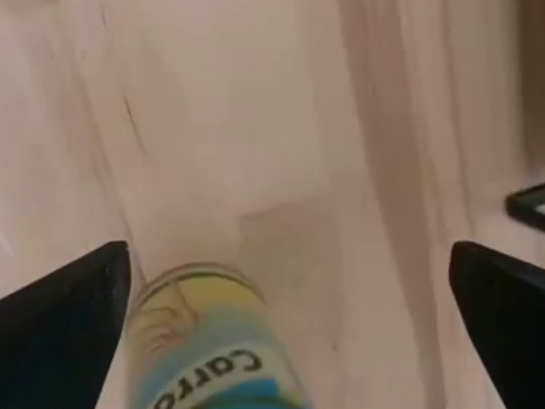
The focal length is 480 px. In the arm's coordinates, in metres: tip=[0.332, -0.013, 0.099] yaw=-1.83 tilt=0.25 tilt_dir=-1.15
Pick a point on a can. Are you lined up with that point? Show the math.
Can: pixel (215, 388)
Where the gripper would land: (229, 169)
Offset right in the picture ≈ -0.016 m
Offset up in the picture ≈ -0.050 m
Picture right, in the arm's axes = (cos(yaw), sin(yaw)) = (cos(-1.83), sin(-1.83)) = (-0.256, -0.967)
Picture up, in the arm's axes = (-sin(yaw), cos(yaw)) = (0.967, -0.256)
Move = offset right * picture right + offset up * picture up = -0.016 * (-0.256, -0.967) + (-0.050) * (0.967, -0.256) = (-0.044, 0.028) m
Target = tip + move = (0.332, -0.013) + (-0.044, 0.028) = (0.288, 0.015) m
Distance to move = sqrt((-0.044)^2 + 0.028^2) = 0.052 m
Lined up (within 0.02 m)? 0.052 >= 0.02, so no
